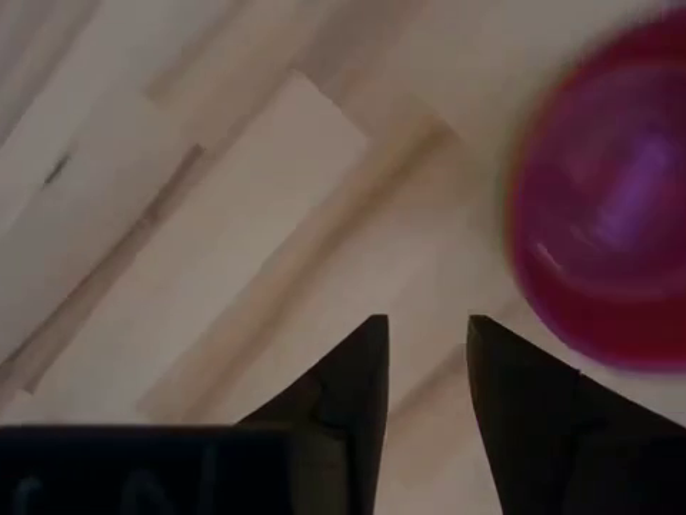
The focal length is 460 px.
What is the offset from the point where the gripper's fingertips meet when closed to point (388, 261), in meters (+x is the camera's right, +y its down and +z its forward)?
(-0.001, -0.018, 0.096)

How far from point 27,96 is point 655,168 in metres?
0.254

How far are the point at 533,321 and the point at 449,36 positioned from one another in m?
0.127

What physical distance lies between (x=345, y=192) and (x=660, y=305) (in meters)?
0.136

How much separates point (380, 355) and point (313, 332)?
0.135 meters

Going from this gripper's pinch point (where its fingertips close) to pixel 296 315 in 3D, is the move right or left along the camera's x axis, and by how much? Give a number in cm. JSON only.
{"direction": "left", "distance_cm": 4.2}

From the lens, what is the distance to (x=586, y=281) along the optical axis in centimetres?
18.6

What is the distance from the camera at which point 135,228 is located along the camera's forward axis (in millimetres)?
211

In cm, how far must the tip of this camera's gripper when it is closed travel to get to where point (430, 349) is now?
11.1

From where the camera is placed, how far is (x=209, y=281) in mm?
215

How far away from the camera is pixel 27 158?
0.206m

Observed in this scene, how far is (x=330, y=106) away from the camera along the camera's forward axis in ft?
0.617

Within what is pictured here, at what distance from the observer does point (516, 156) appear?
0.184 m

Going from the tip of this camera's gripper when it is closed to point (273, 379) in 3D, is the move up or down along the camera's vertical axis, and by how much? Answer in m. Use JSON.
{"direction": "down", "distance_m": 0.039}

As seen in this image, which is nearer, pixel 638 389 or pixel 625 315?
pixel 625 315

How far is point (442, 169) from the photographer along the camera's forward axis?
190mm

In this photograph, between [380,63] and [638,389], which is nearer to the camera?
[380,63]

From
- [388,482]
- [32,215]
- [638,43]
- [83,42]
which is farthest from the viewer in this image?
[388,482]

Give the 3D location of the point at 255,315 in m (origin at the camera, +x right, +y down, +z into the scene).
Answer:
(-0.040, 0.027, 0.217)

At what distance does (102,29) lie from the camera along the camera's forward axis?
18.9cm

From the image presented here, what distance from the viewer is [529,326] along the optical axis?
20.6 cm

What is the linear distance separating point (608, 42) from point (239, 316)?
0.629 ft

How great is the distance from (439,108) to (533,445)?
14.7cm

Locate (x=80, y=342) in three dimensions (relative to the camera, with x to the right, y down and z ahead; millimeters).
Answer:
(-123, 40, 230)

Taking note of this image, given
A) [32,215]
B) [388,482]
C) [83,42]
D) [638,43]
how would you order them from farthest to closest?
[388,482] → [32,215] → [83,42] → [638,43]

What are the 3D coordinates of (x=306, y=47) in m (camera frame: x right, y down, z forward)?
(-0.014, -0.081, 0.183)
